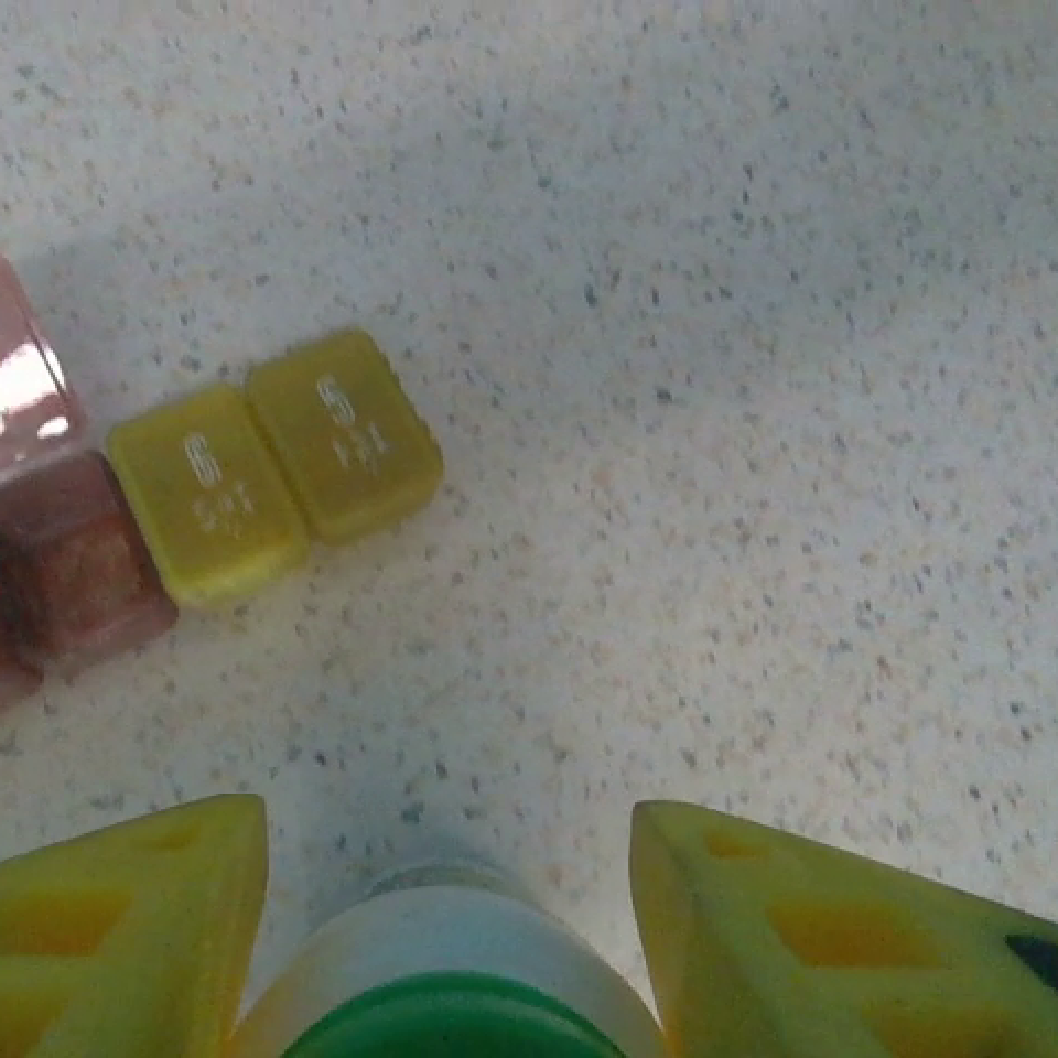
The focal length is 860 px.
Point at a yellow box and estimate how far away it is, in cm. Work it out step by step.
Pixel: (358, 452)
Endpoints: (305, 346), (391, 522)
Apparent span = sqrt((391 - 305)^2 + (522 - 346)^2) = 196 px
Actual span: about 4.1 cm
Distance from the camera = focal length * actual span / apparent span = 860 * 4.1 / 196 = 18.0 cm
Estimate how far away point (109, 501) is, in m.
0.168
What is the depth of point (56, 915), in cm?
7.1
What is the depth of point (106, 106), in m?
0.229
